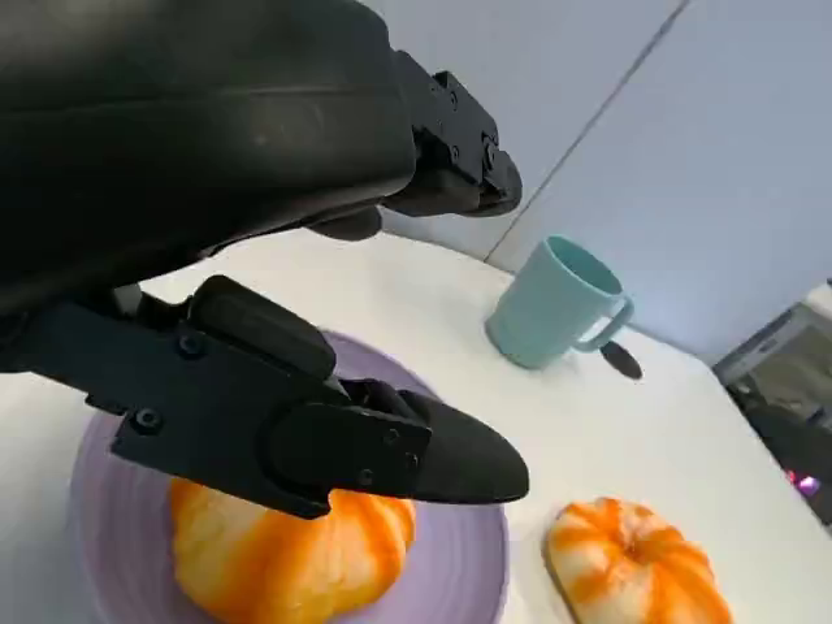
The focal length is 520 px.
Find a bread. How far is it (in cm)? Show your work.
Pixel: (293, 553)
Edge pixels: (172, 548), (403, 565)
Span in the image = sqrt((403 - 172)^2 + (565 - 548)^2) = 232 px
Physical span: about 8.8 cm
Depth = focal length * physical span / span in the image = 520 * 8.8 / 232 = 19.7 cm
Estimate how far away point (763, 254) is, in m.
0.572
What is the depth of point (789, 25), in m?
0.403
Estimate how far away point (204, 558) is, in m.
0.176
